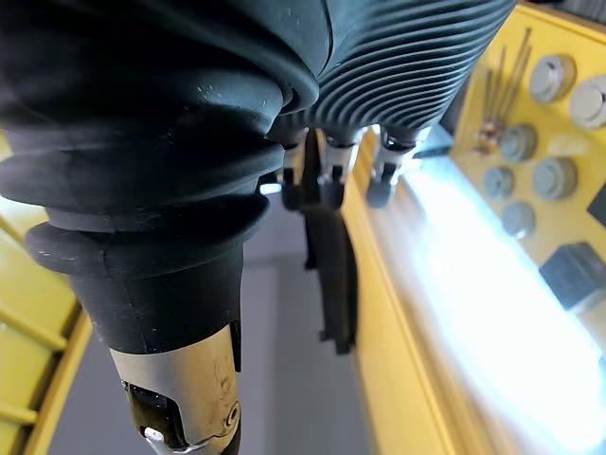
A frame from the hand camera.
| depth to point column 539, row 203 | 63 cm |
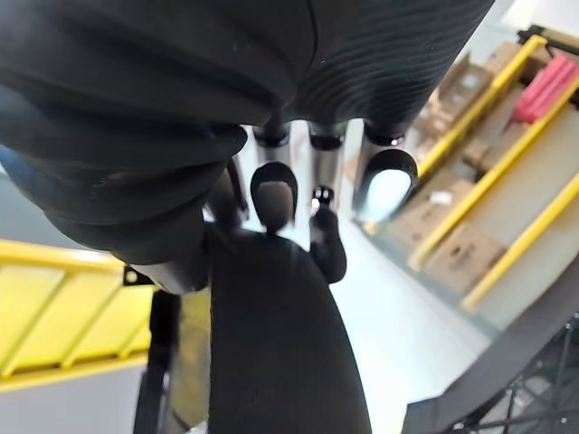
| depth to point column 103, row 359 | 78 cm |
